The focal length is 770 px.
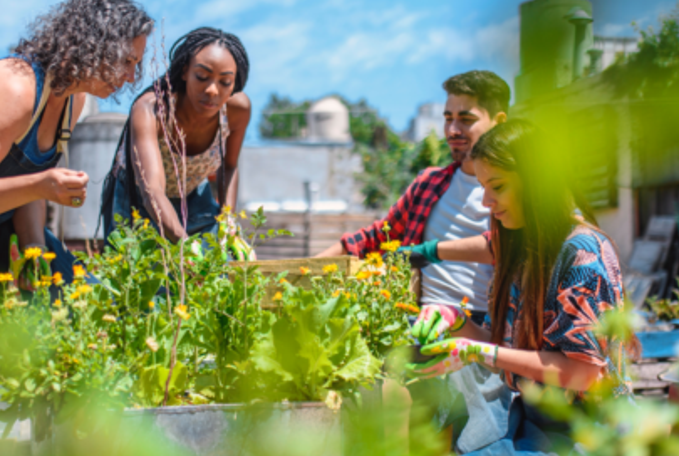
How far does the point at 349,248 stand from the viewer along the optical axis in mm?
2622

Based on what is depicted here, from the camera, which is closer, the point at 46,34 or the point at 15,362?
the point at 15,362

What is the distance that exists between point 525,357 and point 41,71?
130 centimetres

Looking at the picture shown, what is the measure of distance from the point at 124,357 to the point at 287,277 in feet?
1.52

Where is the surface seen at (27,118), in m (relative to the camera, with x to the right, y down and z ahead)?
(-0.71, -0.25, 1.76)

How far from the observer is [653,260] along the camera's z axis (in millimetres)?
7591

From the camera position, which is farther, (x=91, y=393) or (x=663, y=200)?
(x=663, y=200)

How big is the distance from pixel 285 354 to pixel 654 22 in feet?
3.34

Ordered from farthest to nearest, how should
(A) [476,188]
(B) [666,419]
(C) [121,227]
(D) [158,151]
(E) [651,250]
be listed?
(E) [651,250]
(A) [476,188]
(D) [158,151]
(C) [121,227]
(B) [666,419]

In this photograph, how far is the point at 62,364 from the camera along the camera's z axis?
1.28 meters

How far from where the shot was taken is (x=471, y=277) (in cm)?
276

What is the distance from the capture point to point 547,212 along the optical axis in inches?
69.7

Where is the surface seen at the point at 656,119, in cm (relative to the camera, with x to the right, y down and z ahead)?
(23, -8, 54)

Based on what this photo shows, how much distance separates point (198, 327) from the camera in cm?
143

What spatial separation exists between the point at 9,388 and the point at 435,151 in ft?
55.5

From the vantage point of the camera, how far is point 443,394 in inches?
74.6

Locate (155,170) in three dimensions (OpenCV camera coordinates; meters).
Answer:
(-0.54, -0.17, 2.27)

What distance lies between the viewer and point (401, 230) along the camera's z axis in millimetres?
3011

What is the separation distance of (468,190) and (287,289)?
1.59 m

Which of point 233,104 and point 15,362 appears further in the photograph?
point 233,104

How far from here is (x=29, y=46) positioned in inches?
73.7

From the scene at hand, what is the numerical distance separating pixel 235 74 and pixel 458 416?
50.4 inches

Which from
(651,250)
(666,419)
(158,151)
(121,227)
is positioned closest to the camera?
(666,419)
